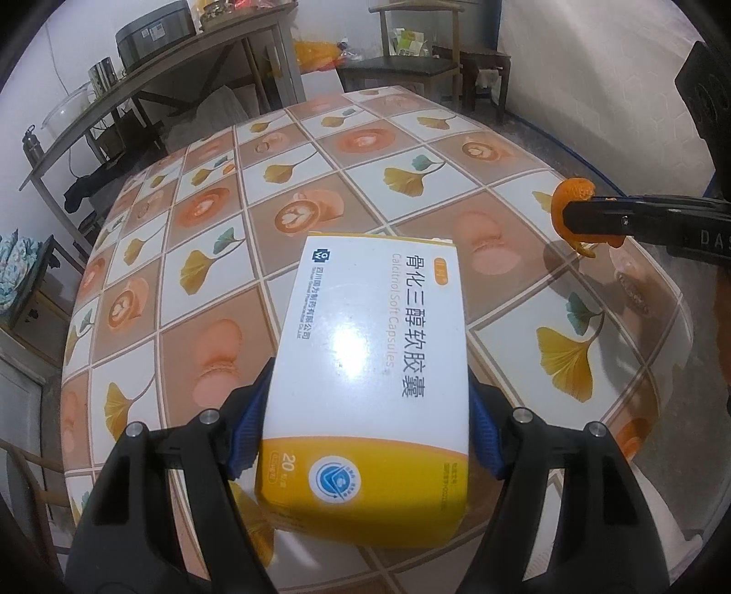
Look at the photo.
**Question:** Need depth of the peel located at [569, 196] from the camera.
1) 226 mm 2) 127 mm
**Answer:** 2

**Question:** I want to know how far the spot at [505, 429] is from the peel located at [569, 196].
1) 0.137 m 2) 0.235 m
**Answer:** 1

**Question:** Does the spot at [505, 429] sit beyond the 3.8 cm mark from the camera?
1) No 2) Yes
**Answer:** 2

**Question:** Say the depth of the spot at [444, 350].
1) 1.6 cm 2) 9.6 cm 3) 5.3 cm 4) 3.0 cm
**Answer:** 2

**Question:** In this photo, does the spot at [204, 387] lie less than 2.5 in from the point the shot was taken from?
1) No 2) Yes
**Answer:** 1

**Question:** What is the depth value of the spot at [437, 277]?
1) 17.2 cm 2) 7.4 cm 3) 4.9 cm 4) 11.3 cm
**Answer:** 4

